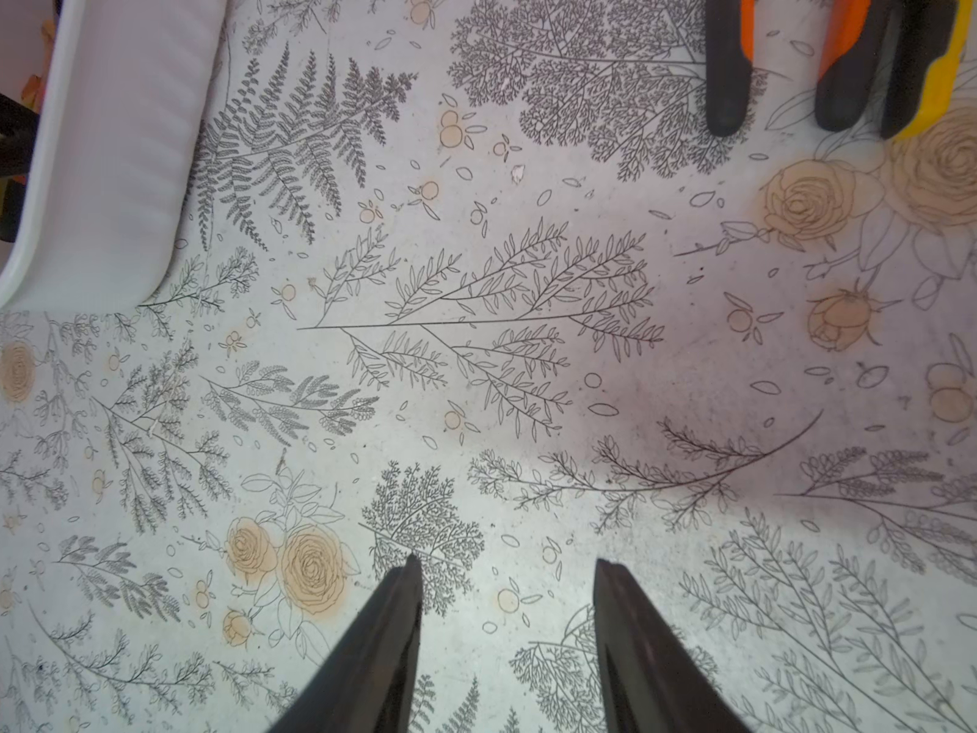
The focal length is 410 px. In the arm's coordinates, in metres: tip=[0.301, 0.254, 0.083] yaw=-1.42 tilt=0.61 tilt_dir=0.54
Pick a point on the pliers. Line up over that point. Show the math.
Pliers: pixel (932, 39)
Where the gripper would land: (551, 513)
Offset right in the picture ≈ 0.118 m
Offset up in the picture ≈ 0.142 m
Picture right, in the arm's axes = (cos(yaw), sin(yaw)) = (cos(-1.42), sin(-1.42)) = (0.150, -0.989)
Picture up, in the arm's axes = (-sin(yaw), cos(yaw)) = (0.989, 0.150)
Move = offset right · picture right + offset up · picture up = 0.118 · (0.150, -0.989) + 0.142 · (0.989, 0.150) = (0.158, -0.095) m
New position = tip + move = (0.301, 0.254) + (0.158, -0.095) = (0.459, 0.159) m
Distance to move = √(0.158² + (-0.095)²) = 0.184 m
Lined up to begin with (within 0.02 m)? 0.184 ≥ 0.02, so no
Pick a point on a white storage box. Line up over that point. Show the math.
White storage box: pixel (85, 258)
Where the gripper would land: (551, 513)
Offset right in the picture ≈ -0.202 m
Offset up in the picture ≈ 0.100 m
Picture right, in the arm's axes = (cos(yaw), sin(yaw)) = (cos(-1.42), sin(-1.42)) = (0.150, -0.989)
Picture up, in the arm's axes = (-sin(yaw), cos(yaw)) = (0.989, 0.150)
Move = offset right · picture right + offset up · picture up = -0.202 · (0.150, -0.989) + 0.100 · (0.989, 0.150) = (0.069, 0.215) m
New position = tip + move = (0.301, 0.254) + (0.069, 0.215) = (0.370, 0.469) m
Distance to move = √(0.069² + 0.215²) = 0.226 m
Lined up to begin with (within 0.02 m)? 0.226 ≥ 0.02, so no
